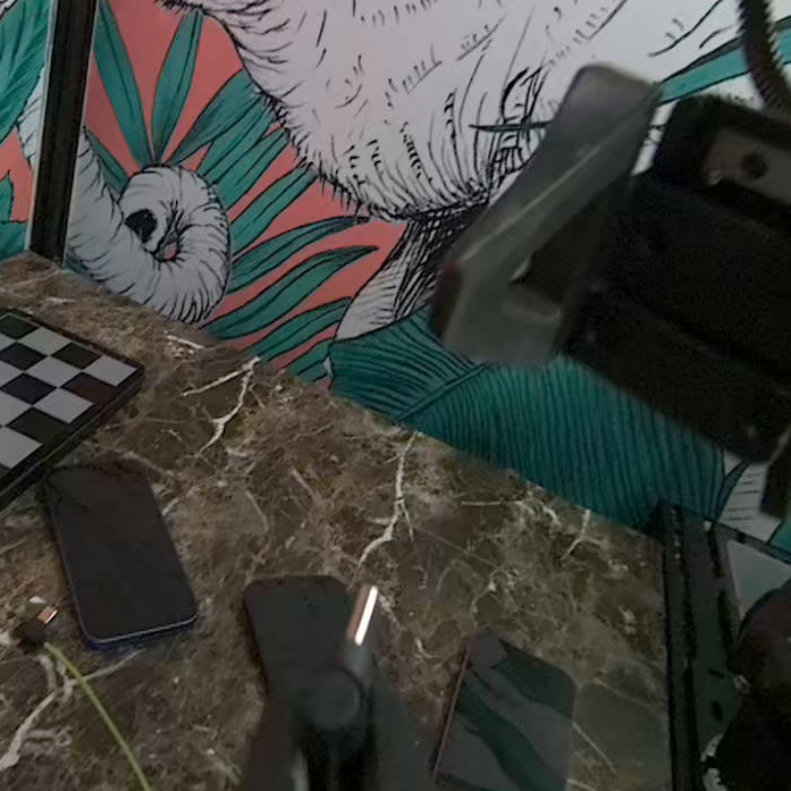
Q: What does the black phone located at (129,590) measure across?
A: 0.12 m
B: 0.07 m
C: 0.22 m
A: B
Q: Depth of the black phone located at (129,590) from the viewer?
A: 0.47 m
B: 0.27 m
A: A
